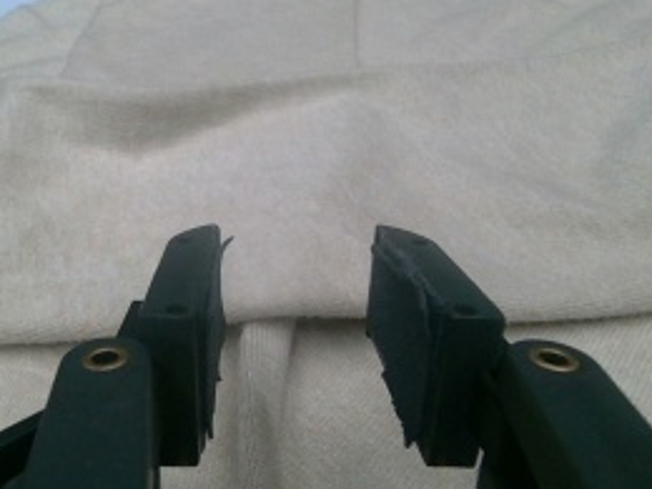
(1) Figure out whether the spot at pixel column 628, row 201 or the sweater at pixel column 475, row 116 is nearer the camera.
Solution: spot at pixel column 628, row 201
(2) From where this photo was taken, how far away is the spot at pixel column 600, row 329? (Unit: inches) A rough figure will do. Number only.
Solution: 7
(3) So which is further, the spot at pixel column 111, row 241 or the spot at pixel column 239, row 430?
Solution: spot at pixel column 111, row 241
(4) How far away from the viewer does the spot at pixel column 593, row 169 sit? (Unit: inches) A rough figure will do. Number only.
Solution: 9
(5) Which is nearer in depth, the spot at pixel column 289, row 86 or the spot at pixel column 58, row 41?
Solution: spot at pixel column 289, row 86
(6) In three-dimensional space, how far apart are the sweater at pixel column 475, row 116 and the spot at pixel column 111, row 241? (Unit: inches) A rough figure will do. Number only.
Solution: 7
